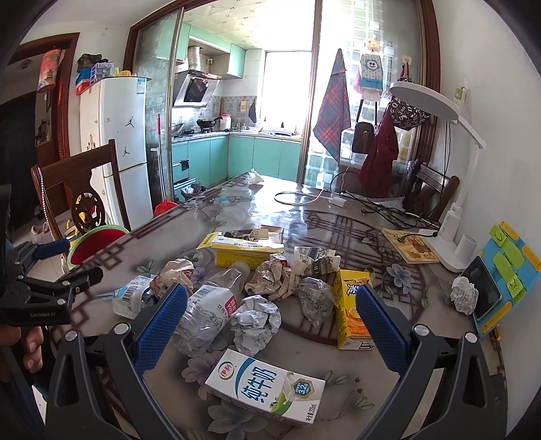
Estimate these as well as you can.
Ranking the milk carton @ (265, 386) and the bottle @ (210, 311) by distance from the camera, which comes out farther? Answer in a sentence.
The bottle sits farther back.
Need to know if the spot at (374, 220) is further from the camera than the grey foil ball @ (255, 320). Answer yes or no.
Yes.
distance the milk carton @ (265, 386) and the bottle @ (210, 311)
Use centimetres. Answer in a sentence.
The distance is about 10.1 centimeters.
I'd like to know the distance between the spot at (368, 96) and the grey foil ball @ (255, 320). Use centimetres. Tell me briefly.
Just about 117.4 centimeters.
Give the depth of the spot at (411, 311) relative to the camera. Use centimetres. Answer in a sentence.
It's 28.7 centimeters away.
